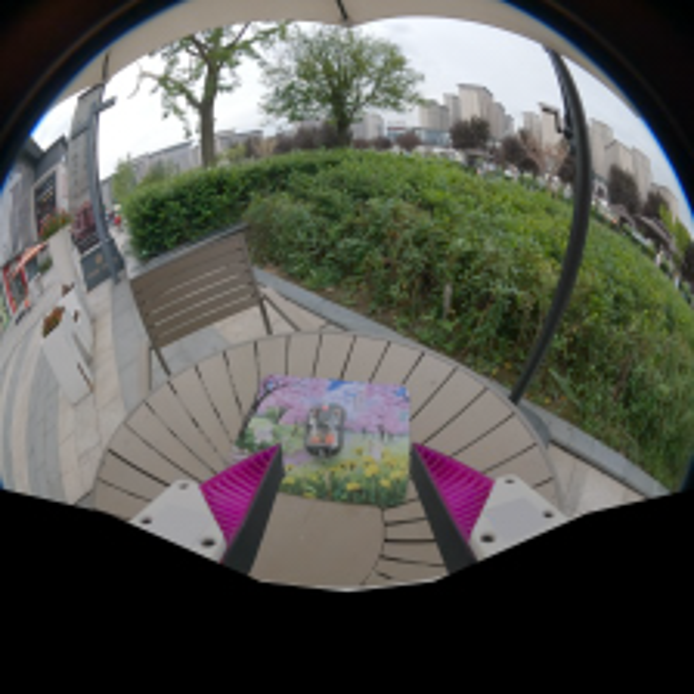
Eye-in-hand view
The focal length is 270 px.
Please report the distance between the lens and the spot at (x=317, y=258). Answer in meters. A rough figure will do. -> 2.35m.
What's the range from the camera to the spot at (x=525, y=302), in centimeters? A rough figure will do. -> 118cm.
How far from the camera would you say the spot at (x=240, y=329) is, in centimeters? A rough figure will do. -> 203cm.
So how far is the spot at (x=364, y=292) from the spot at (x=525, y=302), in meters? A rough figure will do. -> 1.27m.
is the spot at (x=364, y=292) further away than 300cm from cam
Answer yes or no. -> No.
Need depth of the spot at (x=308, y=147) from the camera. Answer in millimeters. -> 4738mm.
